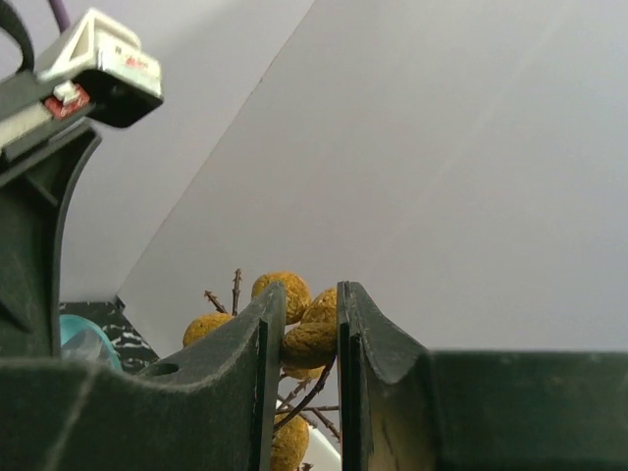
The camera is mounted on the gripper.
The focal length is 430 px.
Operator: Work out how far point <143, 438> is from the camera's viewpoint. In millimetres, please.
Robot: That's 31 mm.
Operator: Work out how far point <501, 100> is from the camera's viewpoint. In millimetres, please.
Robot: That's 640 mm.
Operator: I want to know how far point <207, 280> is from the camera. In millimetres, please.
Robot: The depth is 794 mm.
Operator: Depth reading at point <98, 141>? In millimetres, please.
Robot: The depth is 199 mm.
